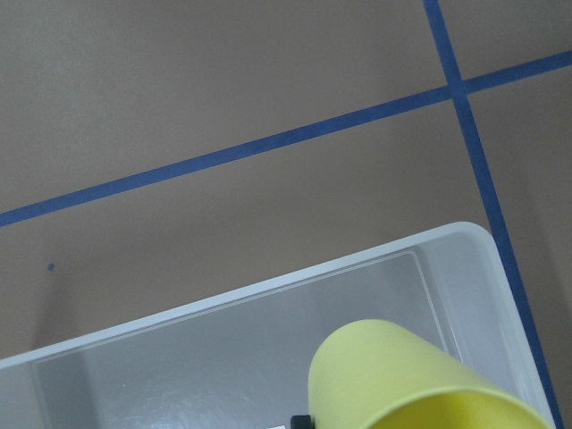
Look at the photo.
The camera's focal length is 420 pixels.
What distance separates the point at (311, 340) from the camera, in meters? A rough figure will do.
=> 0.29 m
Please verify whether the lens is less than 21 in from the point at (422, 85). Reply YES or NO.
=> YES
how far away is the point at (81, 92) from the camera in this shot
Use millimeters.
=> 312 mm
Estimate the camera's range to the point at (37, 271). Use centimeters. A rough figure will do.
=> 31 cm
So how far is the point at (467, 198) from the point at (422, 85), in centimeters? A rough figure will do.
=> 8 cm
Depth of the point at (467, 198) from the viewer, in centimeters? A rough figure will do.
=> 28 cm
